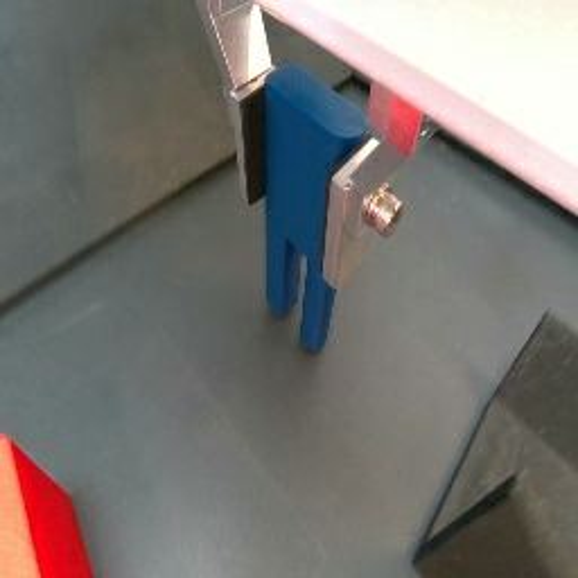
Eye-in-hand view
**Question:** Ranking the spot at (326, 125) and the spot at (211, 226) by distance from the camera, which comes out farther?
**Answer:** the spot at (211, 226)

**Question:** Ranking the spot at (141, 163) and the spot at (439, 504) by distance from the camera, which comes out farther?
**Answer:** the spot at (141, 163)

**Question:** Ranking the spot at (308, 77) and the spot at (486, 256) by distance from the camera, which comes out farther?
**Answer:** the spot at (486, 256)

